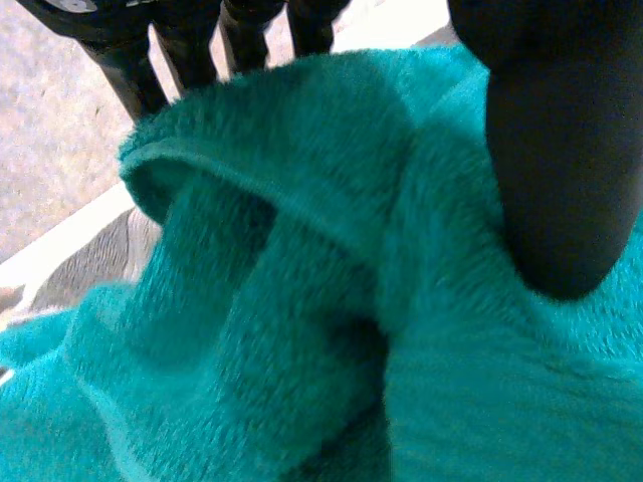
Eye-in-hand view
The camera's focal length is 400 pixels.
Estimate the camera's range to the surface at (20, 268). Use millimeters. 504 millimeters
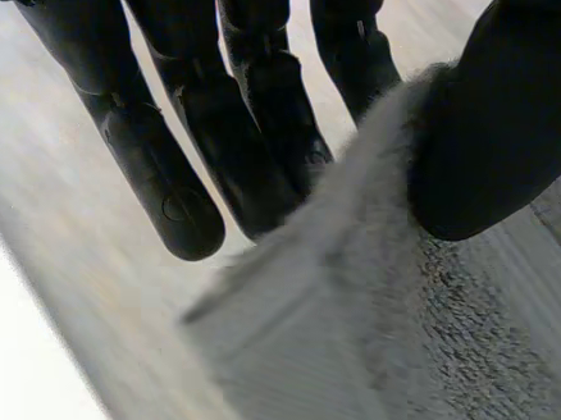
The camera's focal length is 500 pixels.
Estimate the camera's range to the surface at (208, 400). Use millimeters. 546 millimeters
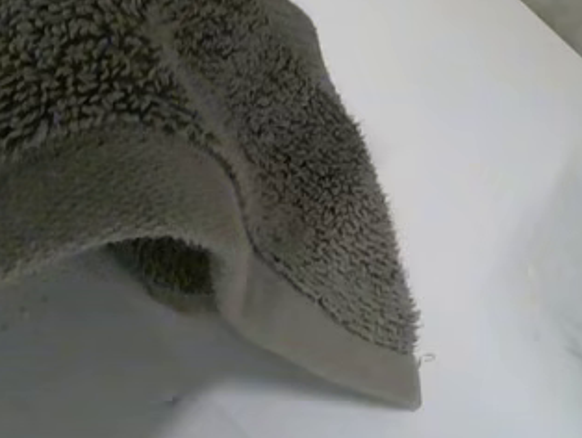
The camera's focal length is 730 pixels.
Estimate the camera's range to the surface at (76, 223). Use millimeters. 106 millimeters
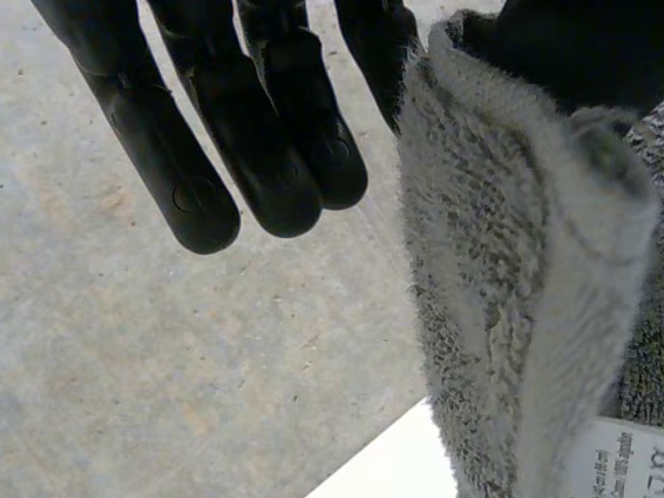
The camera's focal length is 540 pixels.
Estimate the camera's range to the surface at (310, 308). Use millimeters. 656 millimeters
